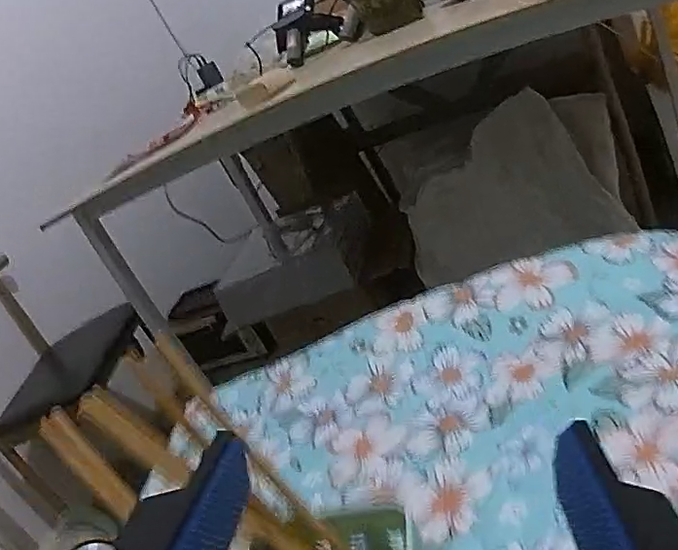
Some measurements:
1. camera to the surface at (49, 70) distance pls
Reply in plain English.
The camera sees the surface at (49, 70) at a depth of 1.74 meters.
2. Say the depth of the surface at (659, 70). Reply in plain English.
The estimated depth of the surface at (659, 70) from the camera is 1.36 meters.
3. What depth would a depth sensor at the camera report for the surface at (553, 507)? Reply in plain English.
The camera is separated from the surface at (553, 507) by 0.33 meters.
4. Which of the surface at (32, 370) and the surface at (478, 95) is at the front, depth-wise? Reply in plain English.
In the comparison between the surface at (32, 370) and the surface at (478, 95), the closer to the camera is the surface at (32, 370).
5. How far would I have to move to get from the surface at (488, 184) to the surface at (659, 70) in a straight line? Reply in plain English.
The distance from the surface at (488, 184) to the surface at (659, 70) is 0.62 meters.
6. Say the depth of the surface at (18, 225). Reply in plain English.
The distance from the camera to the surface at (18, 225) is 1.55 meters.
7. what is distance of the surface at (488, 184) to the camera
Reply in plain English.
From the viewpoint of this photo, the surface at (488, 184) is 1.27 meters away.
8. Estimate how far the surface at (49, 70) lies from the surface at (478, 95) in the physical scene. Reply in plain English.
Measured point to point, the surface at (478, 95) and the surface at (49, 70) are 1.37 meters apart.
